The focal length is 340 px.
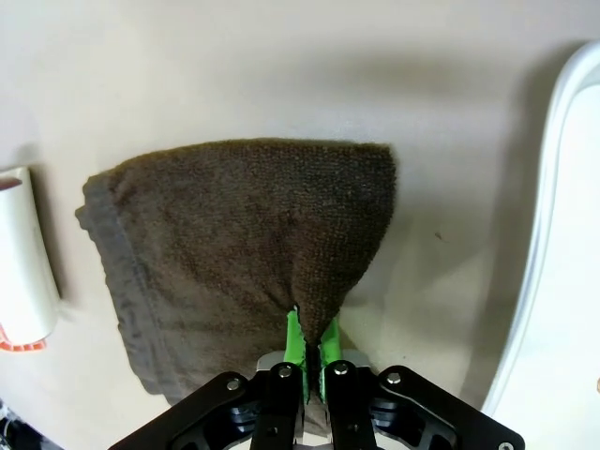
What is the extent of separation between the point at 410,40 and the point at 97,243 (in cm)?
18.3

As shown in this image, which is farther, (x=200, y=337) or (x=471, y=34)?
(x=200, y=337)

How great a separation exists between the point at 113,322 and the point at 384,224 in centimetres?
18.6

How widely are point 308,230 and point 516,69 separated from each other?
10.6 centimetres

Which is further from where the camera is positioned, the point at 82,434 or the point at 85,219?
the point at 82,434

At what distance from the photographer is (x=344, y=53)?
4.69 inches

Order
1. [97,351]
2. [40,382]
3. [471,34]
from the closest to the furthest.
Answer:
[471,34], [97,351], [40,382]

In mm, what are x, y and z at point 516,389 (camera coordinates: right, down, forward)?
(113, 82, 140)

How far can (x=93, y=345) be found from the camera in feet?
0.730

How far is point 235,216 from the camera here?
0.463ft

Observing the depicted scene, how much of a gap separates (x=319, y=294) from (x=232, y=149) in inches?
2.75

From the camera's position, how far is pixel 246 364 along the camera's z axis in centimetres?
16.7

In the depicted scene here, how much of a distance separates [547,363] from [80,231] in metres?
0.278

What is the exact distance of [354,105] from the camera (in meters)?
0.125

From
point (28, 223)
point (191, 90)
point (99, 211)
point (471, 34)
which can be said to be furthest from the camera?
point (28, 223)

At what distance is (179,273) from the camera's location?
0.158 metres

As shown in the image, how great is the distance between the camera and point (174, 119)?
0.146 meters

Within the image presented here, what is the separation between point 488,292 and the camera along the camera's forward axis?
0.132 meters

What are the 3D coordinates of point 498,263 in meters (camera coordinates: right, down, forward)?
(0.083, 0.014, 0.128)

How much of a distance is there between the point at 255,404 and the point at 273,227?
0.231 ft

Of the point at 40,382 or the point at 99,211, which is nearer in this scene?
the point at 99,211

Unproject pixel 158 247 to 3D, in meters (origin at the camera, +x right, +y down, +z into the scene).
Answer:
(-0.069, 0.008, 0.157)

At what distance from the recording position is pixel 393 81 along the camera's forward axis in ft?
0.387
